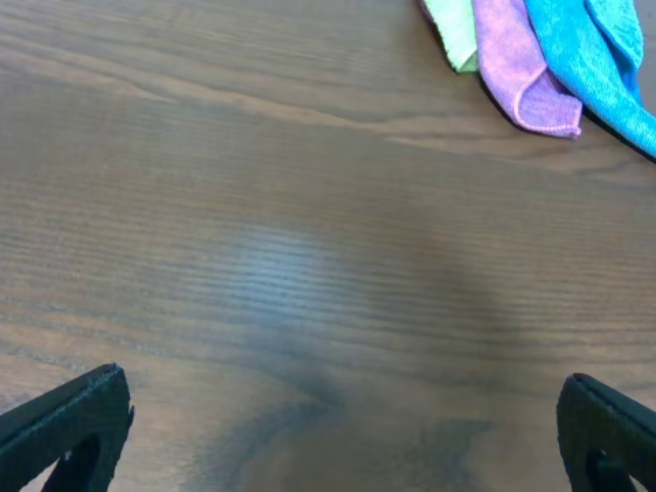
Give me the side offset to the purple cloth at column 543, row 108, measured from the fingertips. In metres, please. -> right 0.152 m
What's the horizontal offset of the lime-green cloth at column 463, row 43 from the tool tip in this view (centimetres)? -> right 9.5 cm
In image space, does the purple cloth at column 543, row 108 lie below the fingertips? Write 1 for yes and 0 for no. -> 0
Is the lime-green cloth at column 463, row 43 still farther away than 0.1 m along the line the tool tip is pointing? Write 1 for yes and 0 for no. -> 1
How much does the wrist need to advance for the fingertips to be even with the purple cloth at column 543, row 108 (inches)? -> 10.9 in
